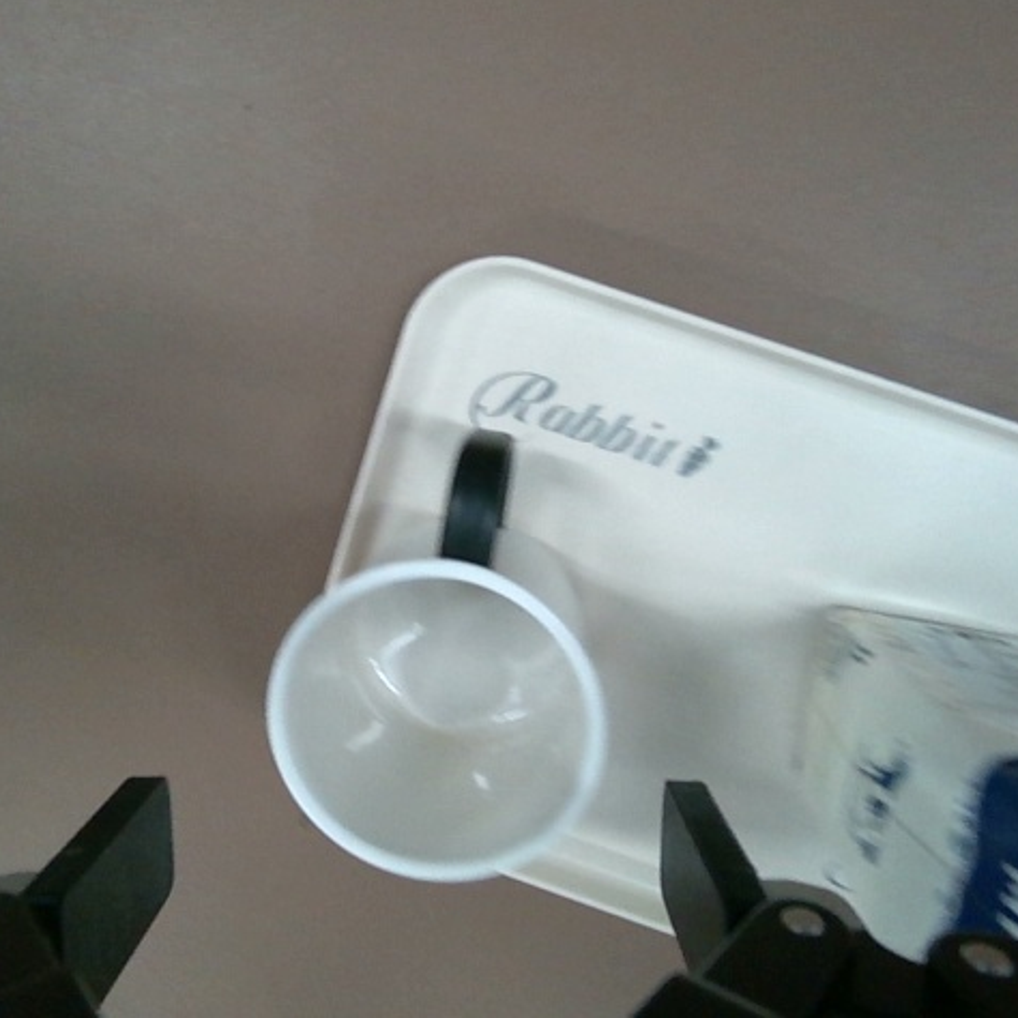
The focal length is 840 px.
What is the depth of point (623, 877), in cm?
32.8
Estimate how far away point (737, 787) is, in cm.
31.7
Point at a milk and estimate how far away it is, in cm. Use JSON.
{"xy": [976, 769], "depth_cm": 19.7}
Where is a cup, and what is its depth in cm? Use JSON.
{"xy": [432, 718], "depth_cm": 32.3}
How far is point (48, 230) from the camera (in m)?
0.309
